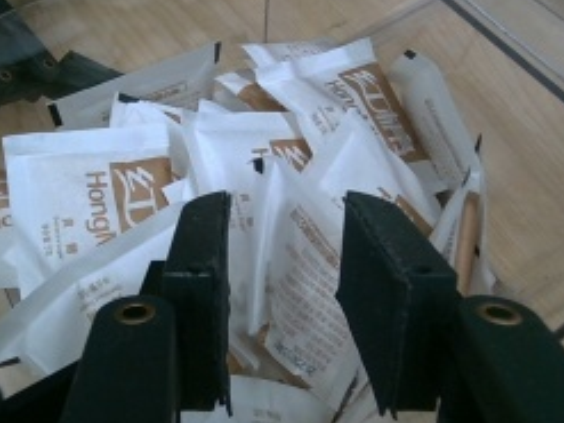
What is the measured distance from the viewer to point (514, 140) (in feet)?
0.80

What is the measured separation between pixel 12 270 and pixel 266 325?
2.93 inches

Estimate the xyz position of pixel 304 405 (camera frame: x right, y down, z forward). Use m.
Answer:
(0.006, 0.052, 0.134)

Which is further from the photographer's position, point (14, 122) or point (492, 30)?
point (14, 122)

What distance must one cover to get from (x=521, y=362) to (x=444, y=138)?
0.366 feet

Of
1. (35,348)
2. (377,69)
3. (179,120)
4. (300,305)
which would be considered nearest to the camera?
(35,348)

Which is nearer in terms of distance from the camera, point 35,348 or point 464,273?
point 35,348

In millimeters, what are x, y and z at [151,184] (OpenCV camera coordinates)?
(-40, -8, 151)

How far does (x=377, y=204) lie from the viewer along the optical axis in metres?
0.10

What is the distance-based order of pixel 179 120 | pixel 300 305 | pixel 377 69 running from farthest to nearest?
pixel 377 69, pixel 179 120, pixel 300 305

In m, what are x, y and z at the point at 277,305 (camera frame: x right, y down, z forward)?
(-0.001, 0.024, 0.128)

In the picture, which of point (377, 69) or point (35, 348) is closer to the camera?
point (35, 348)

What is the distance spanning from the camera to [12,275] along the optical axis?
5.32 inches

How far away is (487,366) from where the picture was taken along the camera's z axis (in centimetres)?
6.3

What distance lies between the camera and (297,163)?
0.16 m

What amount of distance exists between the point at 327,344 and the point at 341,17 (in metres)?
0.12

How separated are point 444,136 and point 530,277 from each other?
8.7cm

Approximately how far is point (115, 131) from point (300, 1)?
0.09 meters

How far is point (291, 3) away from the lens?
0.19 meters

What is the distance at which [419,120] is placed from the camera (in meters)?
0.17

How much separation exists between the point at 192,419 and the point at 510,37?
117mm

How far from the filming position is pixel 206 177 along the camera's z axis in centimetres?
14.9

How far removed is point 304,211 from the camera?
0.13 m
